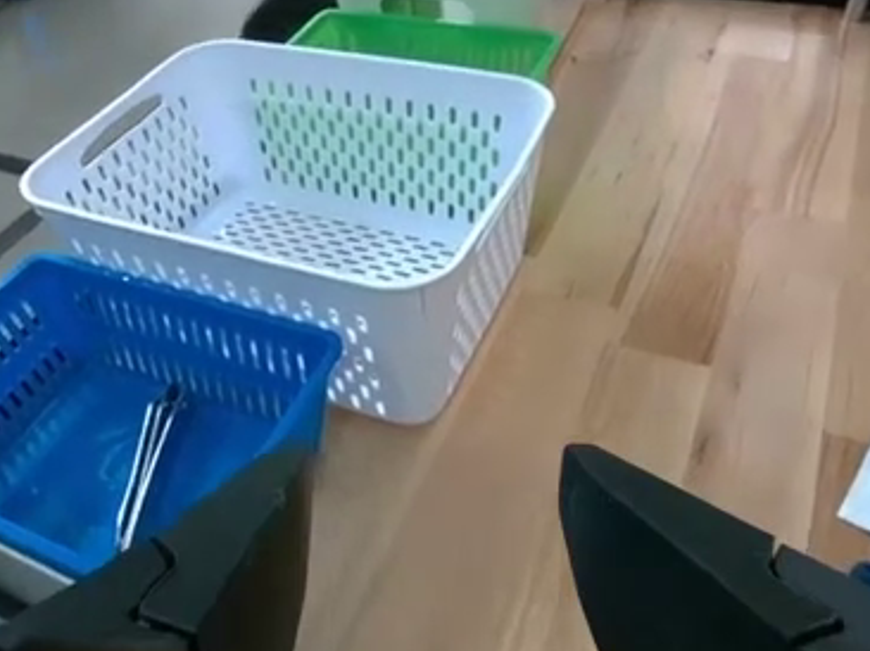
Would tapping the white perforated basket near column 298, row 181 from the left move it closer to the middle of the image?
yes
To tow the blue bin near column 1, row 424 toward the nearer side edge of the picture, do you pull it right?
no
